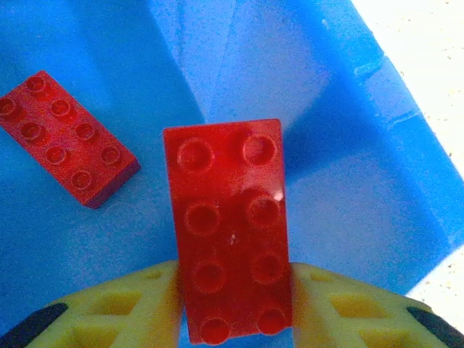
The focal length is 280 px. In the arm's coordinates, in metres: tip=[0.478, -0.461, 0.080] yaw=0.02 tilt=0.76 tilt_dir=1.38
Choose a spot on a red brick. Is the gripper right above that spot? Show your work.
Red brick: pixel (232, 217)
Spot straight below the gripper: (235, 277)
Offset right in the picture ≈ -0.005 m
Offset up in the picture ≈ 0.017 m
Picture right, in the arm's axes = (cos(yaw), sin(yaw)) = (cos(0.02), sin(0.02)) = (1.000, 0.020)
Picture up, in the arm's axes = (-sin(yaw), cos(yaw)) = (-0.020, 1.000)
Move = offset right × picture right + offset up × picture up = -0.005 × (1.000, 0.020) + 0.017 × (-0.020, 1.000) = (-0.005, 0.017) m
New position = tip + move = (0.478, -0.461) + (-0.005, 0.017) = (0.473, -0.444) m
Length of the move = √((-0.005)² + 0.017²) = 0.018 m
Lined up (within 0.02 m)? 0.018 < 0.02, so yes
